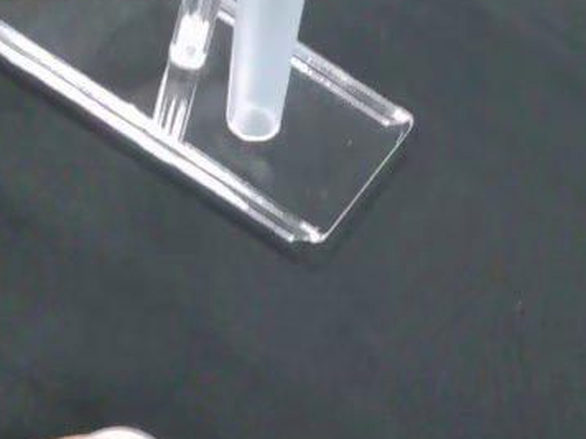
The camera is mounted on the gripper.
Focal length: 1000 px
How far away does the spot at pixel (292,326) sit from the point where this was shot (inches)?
15.5 in.

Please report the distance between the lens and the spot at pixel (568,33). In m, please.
0.568 m.

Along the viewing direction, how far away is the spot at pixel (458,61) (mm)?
524 mm.

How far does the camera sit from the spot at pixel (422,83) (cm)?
50.6 cm.

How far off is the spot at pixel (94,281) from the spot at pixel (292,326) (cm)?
7.6 cm.

